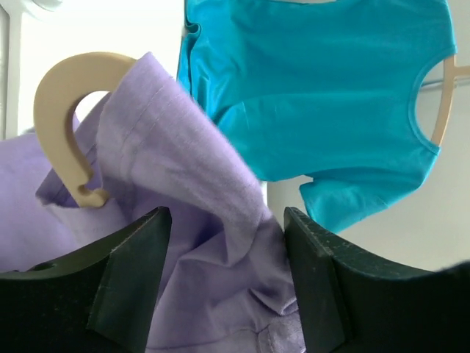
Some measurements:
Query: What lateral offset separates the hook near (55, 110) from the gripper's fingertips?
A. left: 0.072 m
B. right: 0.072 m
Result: A. left: 0.072 m
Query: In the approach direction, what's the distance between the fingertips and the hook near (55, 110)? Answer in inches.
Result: 0.7 in
